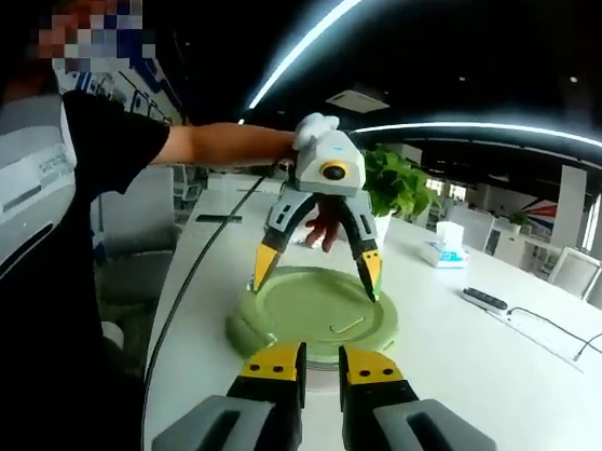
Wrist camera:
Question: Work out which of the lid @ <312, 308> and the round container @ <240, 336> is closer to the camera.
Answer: The round container

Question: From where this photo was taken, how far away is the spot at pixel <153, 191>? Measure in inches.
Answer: Approximately 45.2 inches

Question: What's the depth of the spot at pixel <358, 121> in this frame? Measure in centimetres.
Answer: Approximately 512.3 centimetres

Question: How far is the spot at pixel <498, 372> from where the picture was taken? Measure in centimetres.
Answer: Approximately 17.1 centimetres

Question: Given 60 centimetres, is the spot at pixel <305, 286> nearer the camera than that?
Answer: Yes

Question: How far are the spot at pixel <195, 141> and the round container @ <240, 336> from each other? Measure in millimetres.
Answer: Approximately 341 millimetres

